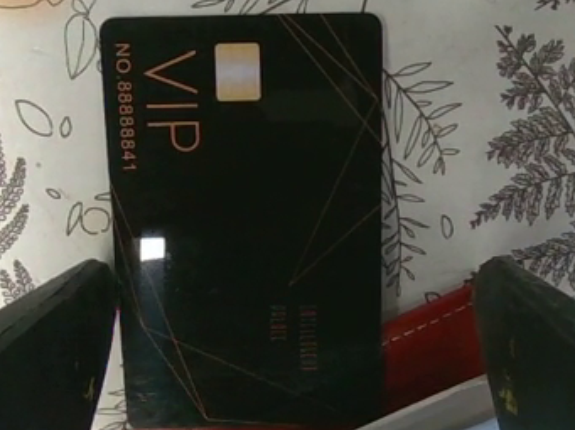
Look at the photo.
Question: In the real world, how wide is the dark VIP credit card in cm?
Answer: About 5.3 centimetres

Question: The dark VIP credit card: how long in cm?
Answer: About 8.6 centimetres

